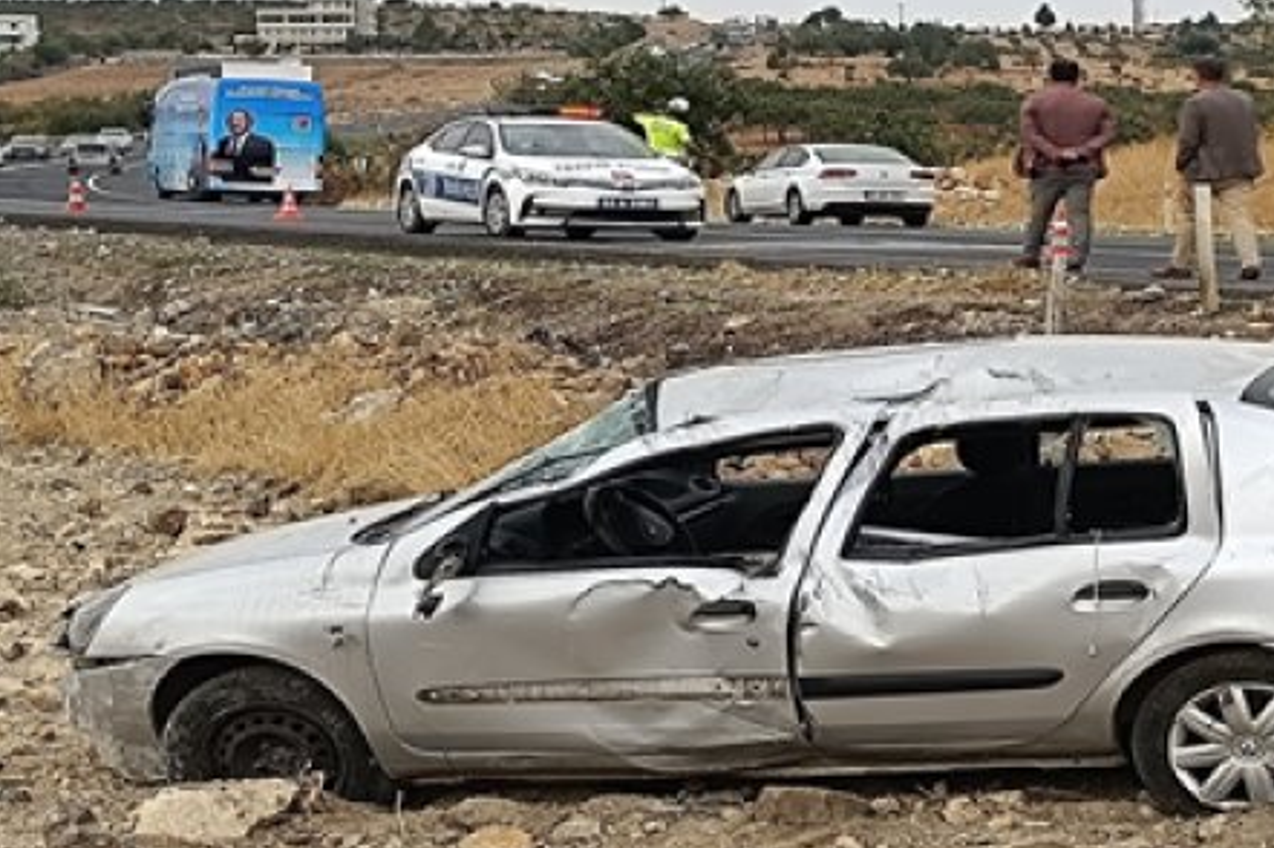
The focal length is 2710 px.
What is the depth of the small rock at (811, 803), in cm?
753.9
